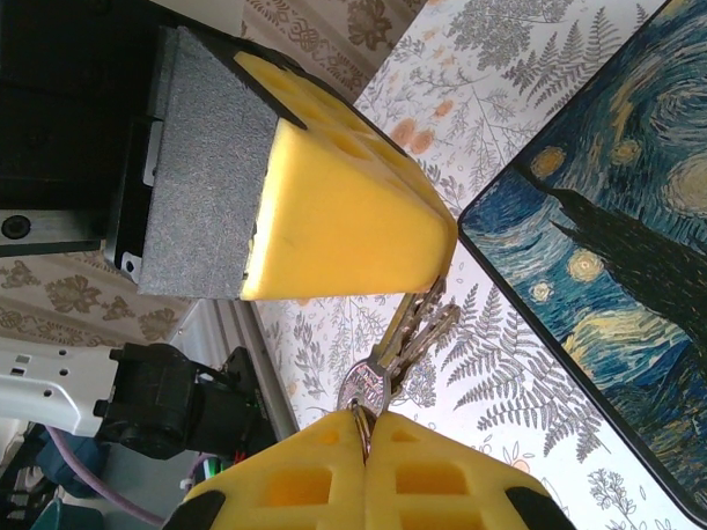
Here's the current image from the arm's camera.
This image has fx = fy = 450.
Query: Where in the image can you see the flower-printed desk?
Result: column 506, row 91
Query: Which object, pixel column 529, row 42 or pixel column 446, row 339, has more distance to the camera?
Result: Pixel column 529, row 42.
